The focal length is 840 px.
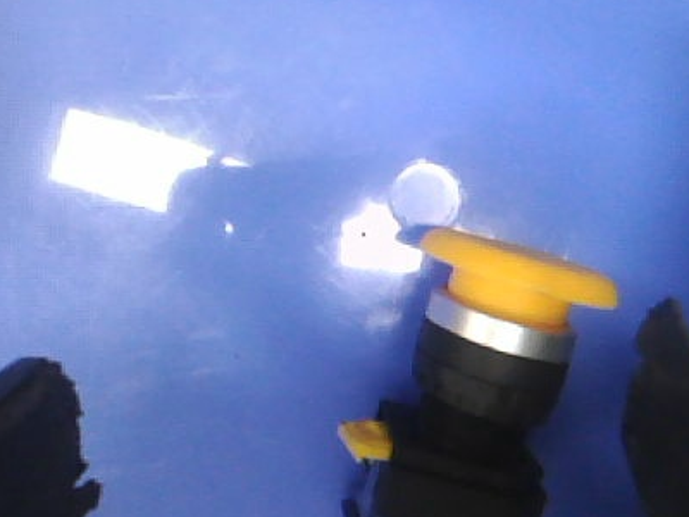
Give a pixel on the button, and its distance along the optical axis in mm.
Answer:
(481, 424), 159 mm

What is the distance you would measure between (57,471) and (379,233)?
3.81 inches

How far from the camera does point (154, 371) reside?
0.18 meters

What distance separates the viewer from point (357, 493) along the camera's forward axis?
0.18m

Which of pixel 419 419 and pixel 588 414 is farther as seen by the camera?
pixel 588 414

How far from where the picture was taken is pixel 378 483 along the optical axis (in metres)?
0.16

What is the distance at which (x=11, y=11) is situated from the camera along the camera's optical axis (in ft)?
0.58

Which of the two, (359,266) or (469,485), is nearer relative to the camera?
(469,485)

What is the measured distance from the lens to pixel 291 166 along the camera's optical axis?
0.594ft

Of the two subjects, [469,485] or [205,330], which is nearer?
[469,485]

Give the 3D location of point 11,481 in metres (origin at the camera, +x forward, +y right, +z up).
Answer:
(0.089, -0.034, -0.023)

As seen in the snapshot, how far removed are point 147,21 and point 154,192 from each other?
0.04 m

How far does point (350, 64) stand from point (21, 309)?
3.41 inches

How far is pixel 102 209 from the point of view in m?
0.18

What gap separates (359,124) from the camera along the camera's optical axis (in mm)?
181

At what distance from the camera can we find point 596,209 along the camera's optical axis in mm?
185

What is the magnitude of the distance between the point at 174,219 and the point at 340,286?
0.04m

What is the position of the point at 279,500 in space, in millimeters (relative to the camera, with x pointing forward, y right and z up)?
(184, -14, -51)
